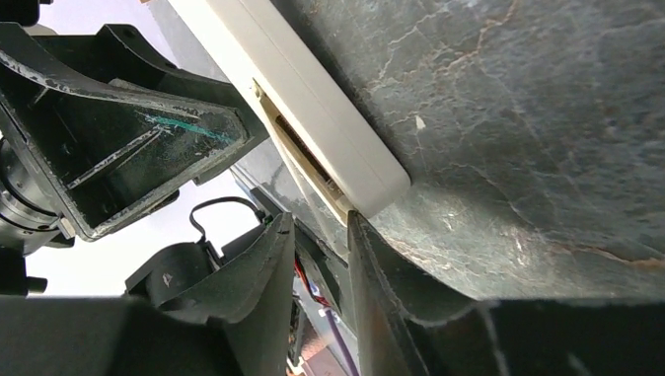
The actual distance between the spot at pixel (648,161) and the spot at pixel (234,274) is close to 7.6 cm.
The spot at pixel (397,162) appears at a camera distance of 13.3 cm.
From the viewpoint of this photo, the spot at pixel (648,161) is 6.2 cm away.
